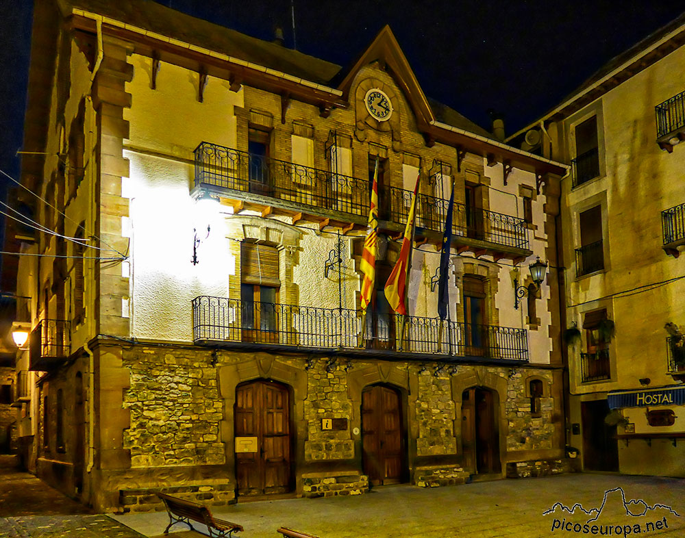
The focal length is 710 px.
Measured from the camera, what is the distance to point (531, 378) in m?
19.7

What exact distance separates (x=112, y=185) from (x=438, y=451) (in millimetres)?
9903

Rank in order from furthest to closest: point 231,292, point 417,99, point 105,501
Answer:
point 417,99 → point 231,292 → point 105,501

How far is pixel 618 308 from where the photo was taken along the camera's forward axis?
62.5 ft

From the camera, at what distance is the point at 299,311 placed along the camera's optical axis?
15.6 metres

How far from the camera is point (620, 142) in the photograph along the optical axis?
63.5 feet

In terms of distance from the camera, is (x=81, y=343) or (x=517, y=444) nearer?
(x=81, y=343)

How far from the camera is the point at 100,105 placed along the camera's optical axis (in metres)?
13.9

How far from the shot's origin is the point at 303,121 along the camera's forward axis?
1675cm

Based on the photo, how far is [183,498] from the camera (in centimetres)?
1329

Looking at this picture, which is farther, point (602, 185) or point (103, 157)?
point (602, 185)

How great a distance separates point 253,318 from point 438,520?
5.86 metres

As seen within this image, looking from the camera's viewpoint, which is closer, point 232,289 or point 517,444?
point 232,289

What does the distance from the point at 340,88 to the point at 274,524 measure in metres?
10.3

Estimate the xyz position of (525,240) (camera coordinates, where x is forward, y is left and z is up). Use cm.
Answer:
(2034, -525, 82)

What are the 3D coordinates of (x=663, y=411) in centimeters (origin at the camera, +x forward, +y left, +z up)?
(1734, -787, -349)

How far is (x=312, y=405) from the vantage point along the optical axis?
15531 millimetres

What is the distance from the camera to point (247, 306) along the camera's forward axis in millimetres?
15164

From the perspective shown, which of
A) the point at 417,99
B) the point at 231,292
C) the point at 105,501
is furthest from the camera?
the point at 417,99

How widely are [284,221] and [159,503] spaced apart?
639 centimetres

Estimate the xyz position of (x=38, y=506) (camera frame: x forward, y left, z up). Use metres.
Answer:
(13.59, 5.85, -4.58)

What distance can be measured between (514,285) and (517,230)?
1609mm

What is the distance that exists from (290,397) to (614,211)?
10.4 meters
